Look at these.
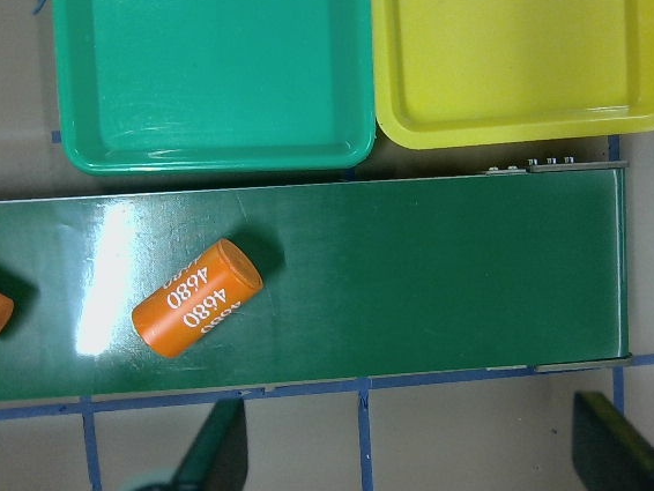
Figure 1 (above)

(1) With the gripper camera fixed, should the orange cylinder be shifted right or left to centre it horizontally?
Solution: right
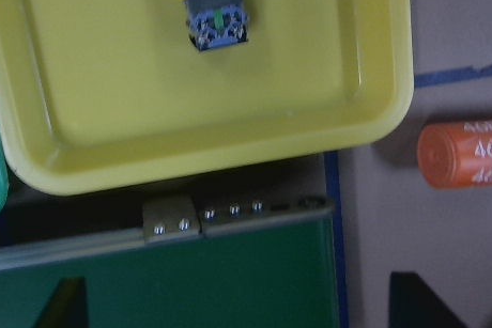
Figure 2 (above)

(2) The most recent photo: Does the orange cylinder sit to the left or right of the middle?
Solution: right
